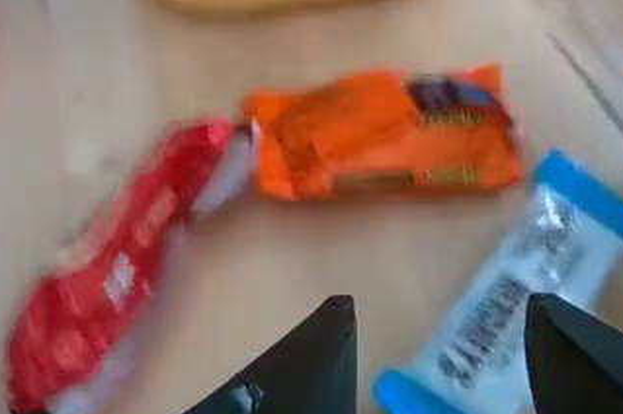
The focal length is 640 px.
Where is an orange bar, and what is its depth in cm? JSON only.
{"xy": [385, 135], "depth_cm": 17.7}
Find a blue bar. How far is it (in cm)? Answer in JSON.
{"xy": [504, 336], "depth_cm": 14.9}
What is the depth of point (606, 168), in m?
0.204
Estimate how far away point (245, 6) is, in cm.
22.3
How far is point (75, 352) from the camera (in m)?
0.134
